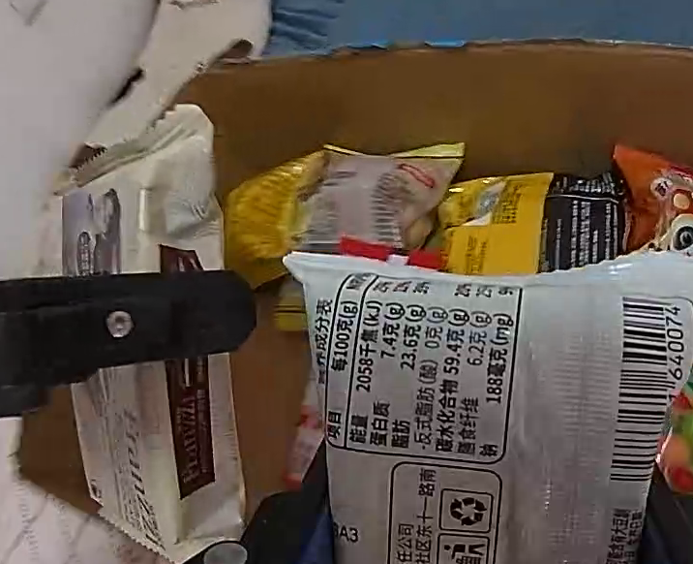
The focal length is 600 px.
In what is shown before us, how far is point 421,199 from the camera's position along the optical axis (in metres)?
0.312

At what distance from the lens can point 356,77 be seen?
313 mm

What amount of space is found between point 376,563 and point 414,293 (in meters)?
0.050

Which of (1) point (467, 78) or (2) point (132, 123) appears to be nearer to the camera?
(1) point (467, 78)

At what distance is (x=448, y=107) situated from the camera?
0.311 meters

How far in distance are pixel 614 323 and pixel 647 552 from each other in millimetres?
40

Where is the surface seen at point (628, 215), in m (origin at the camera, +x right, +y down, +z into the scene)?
(0.135, -0.033, 0.273)

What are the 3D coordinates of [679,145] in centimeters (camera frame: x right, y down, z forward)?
(16.5, -7.0, 27.0)

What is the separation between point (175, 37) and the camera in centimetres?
107.2

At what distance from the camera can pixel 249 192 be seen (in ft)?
1.133

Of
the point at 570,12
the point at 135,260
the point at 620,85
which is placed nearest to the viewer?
the point at 135,260

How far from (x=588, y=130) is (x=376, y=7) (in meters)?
0.826

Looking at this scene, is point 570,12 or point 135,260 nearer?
point 135,260

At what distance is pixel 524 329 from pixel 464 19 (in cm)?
93.6

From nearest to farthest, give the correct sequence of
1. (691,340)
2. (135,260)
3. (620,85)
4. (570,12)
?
1. (691,340)
2. (135,260)
3. (620,85)
4. (570,12)

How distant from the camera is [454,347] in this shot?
98 millimetres

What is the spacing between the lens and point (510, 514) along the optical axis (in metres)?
0.096

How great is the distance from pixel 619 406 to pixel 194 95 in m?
0.304

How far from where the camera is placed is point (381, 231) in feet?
1.012

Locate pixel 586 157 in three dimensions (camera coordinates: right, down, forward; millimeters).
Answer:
(122, -66, 297)

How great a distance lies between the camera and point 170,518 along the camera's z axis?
0.522 feet

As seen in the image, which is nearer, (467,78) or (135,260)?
(135,260)

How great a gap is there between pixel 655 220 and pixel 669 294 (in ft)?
0.635
